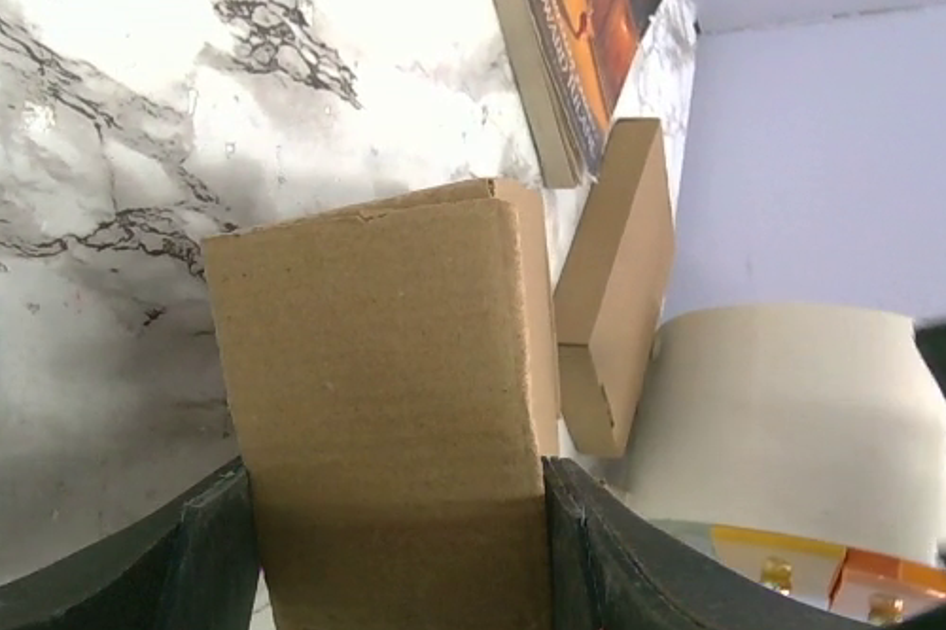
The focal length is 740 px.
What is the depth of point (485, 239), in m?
0.115
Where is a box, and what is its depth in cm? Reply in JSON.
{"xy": [610, 294], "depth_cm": 44.8}
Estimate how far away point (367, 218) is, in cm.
11.6
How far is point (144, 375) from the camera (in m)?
0.188
